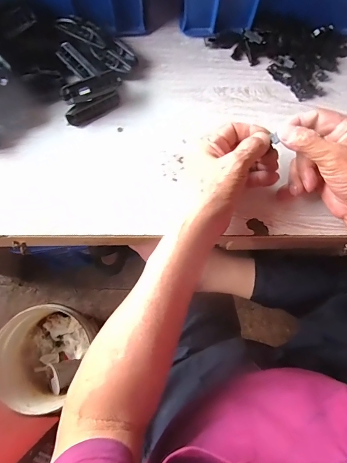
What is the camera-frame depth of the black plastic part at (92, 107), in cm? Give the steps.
Opposite edges: (66, 119), (120, 101)
Real size parallel to the image plane: about 7.1 cm
Apparent size = sqrt((120 - 66)^2 + (119 - 101)^2) = 57 px
Focal length: about 320 px
Depth = focal length * real size / apparent size = 320 * 7.1 / 57 = 39.9 cm
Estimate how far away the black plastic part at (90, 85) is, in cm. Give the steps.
Opposite edges: (62, 97), (120, 79)
Real size parallel to the image plane: about 7.3 cm
Apparent size = sqrt((120 - 62)^2 + (97 - 79)^2) = 61 px
Depth = focal length * real size / apparent size = 320 * 7.3 / 61 = 38.3 cm
